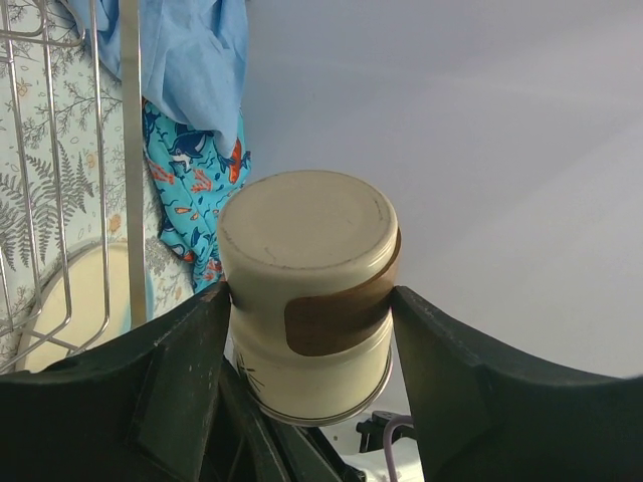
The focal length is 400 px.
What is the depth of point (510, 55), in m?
0.656
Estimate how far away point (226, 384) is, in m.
0.168
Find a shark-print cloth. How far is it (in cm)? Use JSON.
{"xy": [195, 180], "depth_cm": 53.4}
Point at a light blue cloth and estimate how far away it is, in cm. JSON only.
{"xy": [193, 39], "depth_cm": 41.8}
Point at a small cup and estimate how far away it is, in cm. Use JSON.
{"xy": [308, 238], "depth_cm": 12.8}
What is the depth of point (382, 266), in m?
0.127
